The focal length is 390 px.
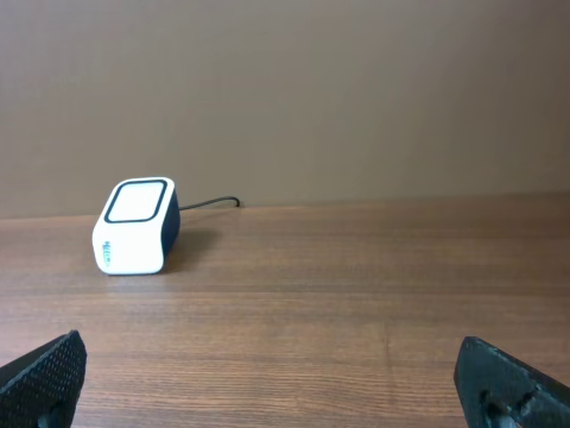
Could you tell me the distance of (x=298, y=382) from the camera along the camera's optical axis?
314mm

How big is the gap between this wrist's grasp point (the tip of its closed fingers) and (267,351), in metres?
0.268

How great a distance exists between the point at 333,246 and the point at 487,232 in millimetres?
203

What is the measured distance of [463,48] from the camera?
52.6 centimetres

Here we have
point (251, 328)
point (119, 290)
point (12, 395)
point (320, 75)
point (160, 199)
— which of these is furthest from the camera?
point (320, 75)

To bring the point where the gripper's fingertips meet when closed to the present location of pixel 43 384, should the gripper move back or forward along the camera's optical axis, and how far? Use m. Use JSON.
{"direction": "back", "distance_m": 0.019}

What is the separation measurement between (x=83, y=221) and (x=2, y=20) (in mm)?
318

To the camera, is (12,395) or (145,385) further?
(145,385)

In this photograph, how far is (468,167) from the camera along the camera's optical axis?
23.57 inches

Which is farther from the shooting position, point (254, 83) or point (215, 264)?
point (254, 83)

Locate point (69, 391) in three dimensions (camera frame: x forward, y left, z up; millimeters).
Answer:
(86, 50, -41)

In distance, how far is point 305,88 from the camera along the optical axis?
1.836ft

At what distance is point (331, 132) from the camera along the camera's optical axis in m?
0.586

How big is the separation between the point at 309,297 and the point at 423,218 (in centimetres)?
24.1

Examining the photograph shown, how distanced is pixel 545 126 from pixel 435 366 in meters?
0.434

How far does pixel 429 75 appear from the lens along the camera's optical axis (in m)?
0.544

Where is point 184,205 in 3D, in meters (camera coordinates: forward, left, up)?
(0.653, 0.172, 0.015)

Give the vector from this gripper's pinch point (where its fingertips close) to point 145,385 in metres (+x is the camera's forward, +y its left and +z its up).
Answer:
(0.225, 0.114, -0.110)

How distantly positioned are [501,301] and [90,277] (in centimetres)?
47.1

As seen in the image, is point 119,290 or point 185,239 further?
point 185,239

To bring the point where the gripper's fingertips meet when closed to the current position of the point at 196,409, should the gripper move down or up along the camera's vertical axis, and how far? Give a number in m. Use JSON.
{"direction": "down", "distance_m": 0.117}

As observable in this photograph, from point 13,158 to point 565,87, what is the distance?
0.858 meters

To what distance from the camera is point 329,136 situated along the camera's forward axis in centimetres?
58.8

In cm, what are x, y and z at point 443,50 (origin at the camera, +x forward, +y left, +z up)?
(52.8, -21.5, 22.2)

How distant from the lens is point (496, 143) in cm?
58.1

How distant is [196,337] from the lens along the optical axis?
370 mm

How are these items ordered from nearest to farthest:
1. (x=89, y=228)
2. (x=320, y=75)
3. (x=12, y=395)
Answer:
(x=12, y=395), (x=320, y=75), (x=89, y=228)
